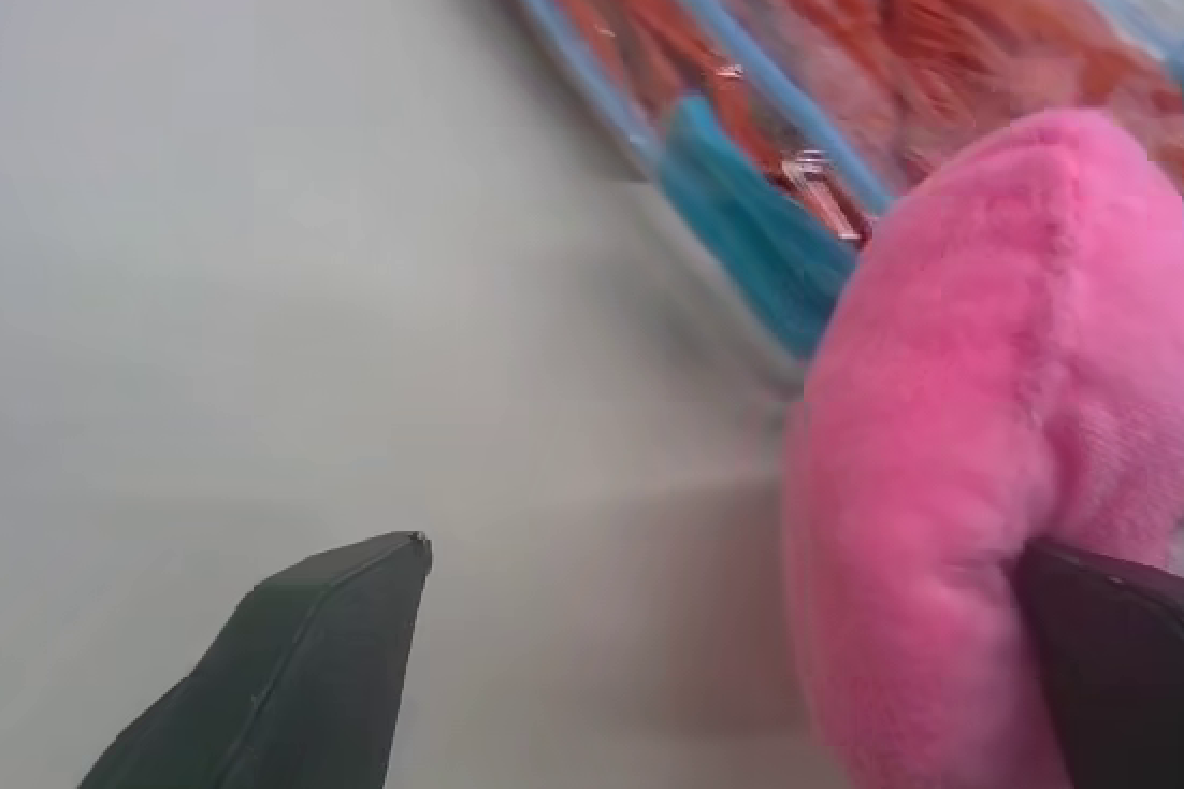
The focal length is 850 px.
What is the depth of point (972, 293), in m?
0.091
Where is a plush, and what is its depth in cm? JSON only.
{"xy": [1021, 377], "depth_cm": 8.6}
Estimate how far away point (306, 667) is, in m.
0.069
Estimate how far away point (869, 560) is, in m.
0.086
